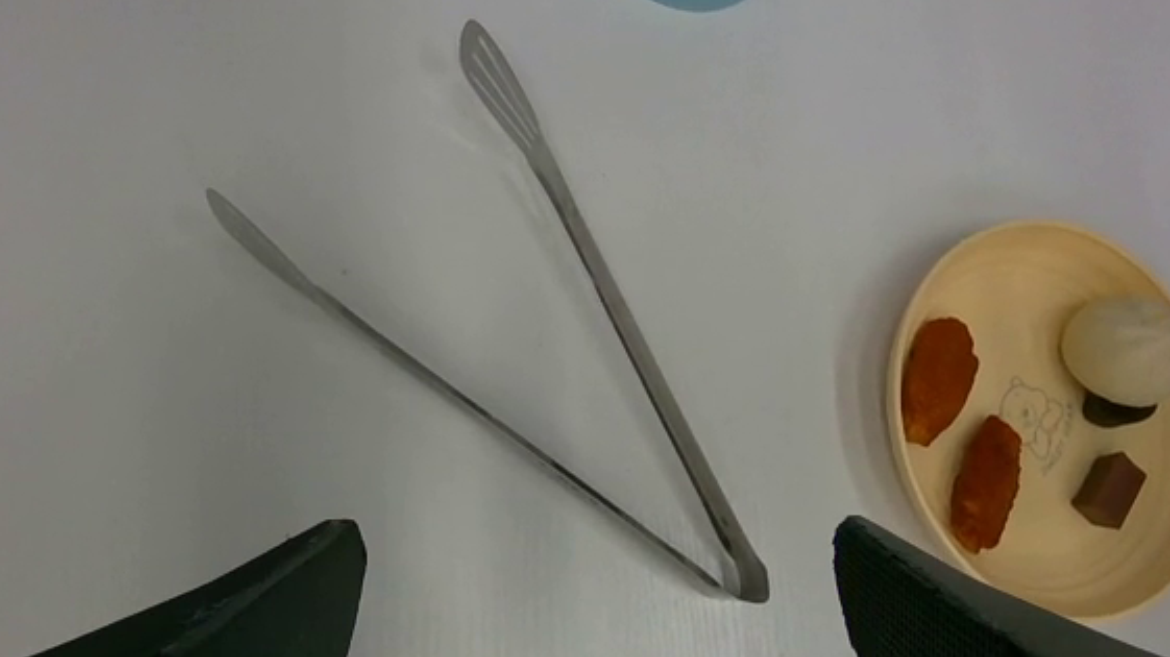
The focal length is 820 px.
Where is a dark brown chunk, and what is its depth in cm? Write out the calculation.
Pixel: (1110, 489)
Edges: (1091, 523), (1127, 459)
Apparent size = √((1127 - 1091)² + (523 - 459)²) = 73 px
True size ≈ 3.8 cm
Depth = focal length · true size / apparent size = 820 · 3.8 / 73 = 42.7 cm
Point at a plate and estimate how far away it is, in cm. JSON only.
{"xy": [1018, 276], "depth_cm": 42.1}
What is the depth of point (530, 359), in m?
0.353
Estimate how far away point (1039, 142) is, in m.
0.450
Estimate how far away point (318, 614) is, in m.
0.129
